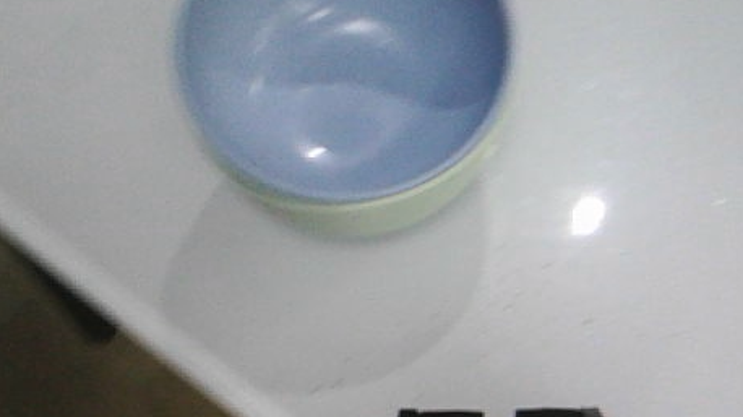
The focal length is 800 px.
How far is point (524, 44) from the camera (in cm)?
42.3
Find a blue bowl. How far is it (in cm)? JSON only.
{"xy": [344, 34], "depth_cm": 37.5}
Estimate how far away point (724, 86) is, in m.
0.406
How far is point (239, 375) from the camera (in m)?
0.333
